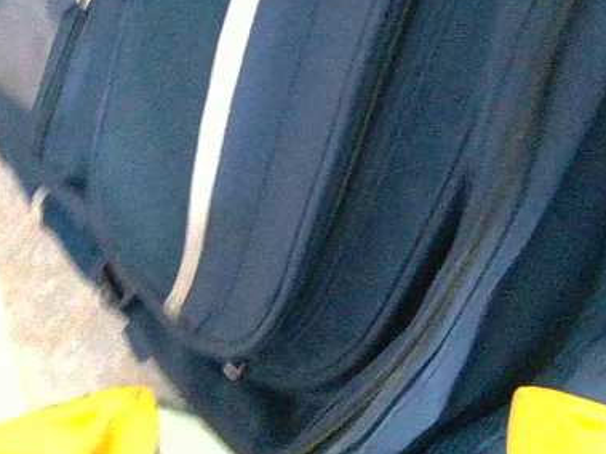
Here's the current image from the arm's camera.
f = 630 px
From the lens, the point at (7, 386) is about 26.1 inches away.
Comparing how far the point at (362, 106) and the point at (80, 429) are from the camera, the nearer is the point at (80, 429).
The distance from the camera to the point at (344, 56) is 7.4 inches.
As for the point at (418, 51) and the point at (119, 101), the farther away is the point at (119, 101).
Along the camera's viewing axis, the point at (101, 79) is 12.7 inches out.
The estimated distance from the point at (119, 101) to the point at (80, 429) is 9.2 inches.
